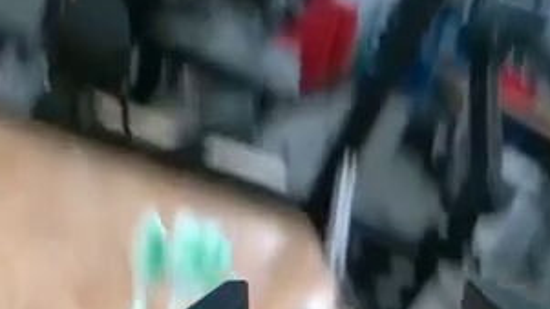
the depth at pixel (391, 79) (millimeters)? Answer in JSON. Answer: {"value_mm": 771}
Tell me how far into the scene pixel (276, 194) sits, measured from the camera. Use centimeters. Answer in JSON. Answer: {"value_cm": 84.1}
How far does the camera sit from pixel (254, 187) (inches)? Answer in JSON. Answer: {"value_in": 32.8}
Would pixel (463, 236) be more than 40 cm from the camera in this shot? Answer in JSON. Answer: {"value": true}
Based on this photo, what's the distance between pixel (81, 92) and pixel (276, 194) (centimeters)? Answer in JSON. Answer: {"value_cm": 29.3}
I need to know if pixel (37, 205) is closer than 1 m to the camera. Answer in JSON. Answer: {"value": true}
